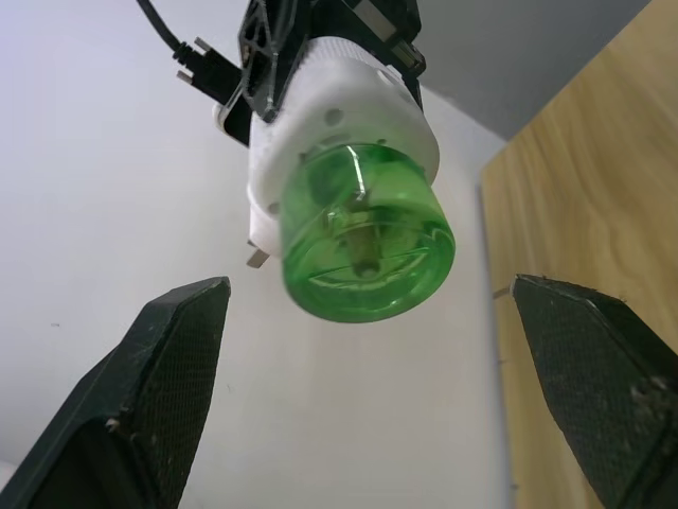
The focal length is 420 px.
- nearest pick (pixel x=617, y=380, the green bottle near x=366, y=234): Pixel x=617, y=380.
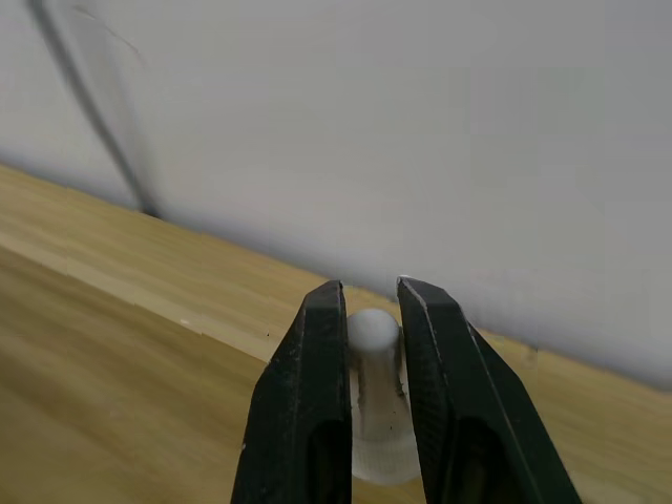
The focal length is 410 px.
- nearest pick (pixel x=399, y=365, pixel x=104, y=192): Pixel x=399, y=365.
